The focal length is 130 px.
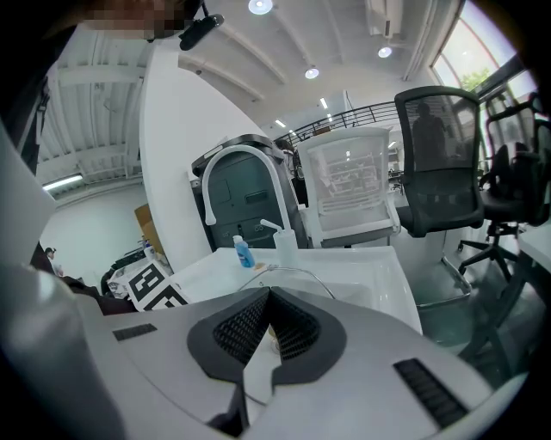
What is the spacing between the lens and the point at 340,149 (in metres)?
0.490

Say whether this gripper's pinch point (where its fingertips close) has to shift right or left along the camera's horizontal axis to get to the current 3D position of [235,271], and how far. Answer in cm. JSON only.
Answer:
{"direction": "left", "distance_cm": 12.1}

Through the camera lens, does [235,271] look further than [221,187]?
No

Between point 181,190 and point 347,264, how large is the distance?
2.855ft

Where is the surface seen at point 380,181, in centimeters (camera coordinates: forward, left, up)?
(53.7, -56.7, 21.7)

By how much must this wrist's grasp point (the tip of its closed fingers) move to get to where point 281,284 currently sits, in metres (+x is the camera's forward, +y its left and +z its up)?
(0.228, -0.033, -0.112)

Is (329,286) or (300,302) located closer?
(300,302)

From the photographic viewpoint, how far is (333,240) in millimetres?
605

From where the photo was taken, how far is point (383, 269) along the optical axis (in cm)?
21.8

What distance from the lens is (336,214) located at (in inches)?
25.03

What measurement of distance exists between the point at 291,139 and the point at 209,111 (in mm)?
4403

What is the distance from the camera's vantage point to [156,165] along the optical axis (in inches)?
21.21

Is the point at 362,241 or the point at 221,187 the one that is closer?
the point at 362,241

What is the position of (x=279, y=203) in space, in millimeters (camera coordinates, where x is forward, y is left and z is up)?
(302, -19, 48)

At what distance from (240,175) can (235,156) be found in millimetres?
110

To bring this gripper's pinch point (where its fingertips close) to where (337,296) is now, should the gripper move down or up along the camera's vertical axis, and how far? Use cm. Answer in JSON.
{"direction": "down", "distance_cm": 10.9}

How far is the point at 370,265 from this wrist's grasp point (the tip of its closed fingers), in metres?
0.287

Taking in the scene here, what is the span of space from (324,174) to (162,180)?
33.61 inches

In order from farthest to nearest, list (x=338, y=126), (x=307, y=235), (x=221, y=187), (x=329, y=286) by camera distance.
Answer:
(x=338, y=126) → (x=307, y=235) → (x=221, y=187) → (x=329, y=286)

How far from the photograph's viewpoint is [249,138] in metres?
0.558

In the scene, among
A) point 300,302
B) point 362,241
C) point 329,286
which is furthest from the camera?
point 362,241

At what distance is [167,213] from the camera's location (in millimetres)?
596

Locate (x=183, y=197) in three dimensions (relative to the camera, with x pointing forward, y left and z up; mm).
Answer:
(680, 520, 157)

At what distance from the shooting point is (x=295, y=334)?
0.230 feet

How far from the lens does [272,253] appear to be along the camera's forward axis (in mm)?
448

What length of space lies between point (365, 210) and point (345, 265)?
465 mm

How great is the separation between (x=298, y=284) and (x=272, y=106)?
636.5 centimetres
